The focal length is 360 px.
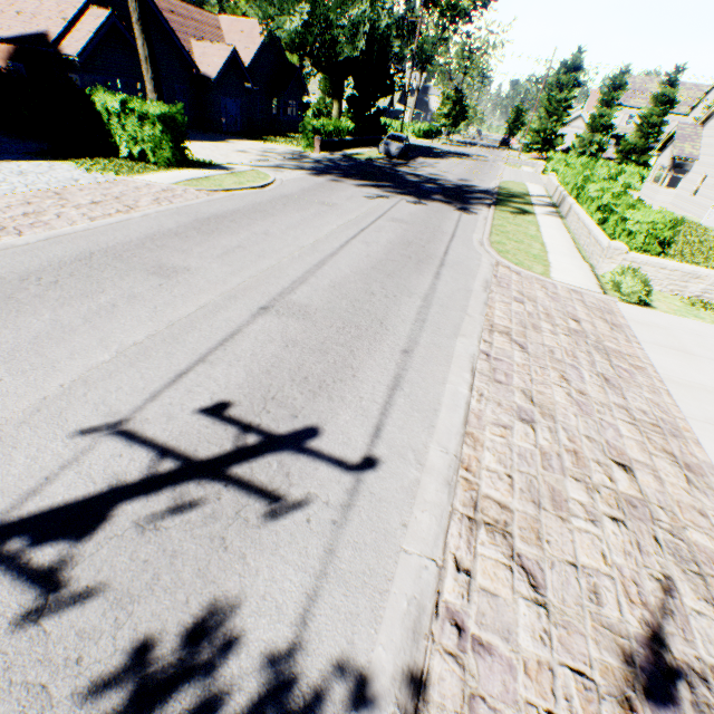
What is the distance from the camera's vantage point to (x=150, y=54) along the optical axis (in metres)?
13.4

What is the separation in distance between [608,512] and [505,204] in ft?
58.2

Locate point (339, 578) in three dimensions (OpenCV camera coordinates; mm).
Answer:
(-145, 1851, 2984)

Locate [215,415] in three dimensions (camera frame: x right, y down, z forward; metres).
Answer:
(-1.68, 0.70, 4.26)

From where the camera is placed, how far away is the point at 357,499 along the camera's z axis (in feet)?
11.8

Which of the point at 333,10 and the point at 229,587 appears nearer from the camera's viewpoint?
the point at 229,587

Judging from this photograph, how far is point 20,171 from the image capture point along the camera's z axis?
11586 millimetres

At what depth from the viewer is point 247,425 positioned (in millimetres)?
4195

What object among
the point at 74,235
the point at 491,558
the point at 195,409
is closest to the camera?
the point at 491,558

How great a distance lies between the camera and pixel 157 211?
10055mm

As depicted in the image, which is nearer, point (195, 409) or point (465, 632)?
point (465, 632)

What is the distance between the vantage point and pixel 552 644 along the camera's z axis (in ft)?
9.16

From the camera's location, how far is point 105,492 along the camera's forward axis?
3324 millimetres

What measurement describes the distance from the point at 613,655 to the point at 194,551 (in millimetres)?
3436

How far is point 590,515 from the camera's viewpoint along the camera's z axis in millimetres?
3764

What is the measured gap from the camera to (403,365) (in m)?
5.62

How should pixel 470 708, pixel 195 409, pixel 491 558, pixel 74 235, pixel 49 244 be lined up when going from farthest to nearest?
pixel 74 235 > pixel 49 244 > pixel 195 409 > pixel 491 558 > pixel 470 708

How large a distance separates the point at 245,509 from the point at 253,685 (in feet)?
4.24

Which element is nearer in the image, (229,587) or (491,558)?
(229,587)

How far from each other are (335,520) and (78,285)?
6.18 meters

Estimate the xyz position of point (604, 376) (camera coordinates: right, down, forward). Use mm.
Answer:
(4229, 334, 6109)

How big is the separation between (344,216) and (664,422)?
1041 centimetres

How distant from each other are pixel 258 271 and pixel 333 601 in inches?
257
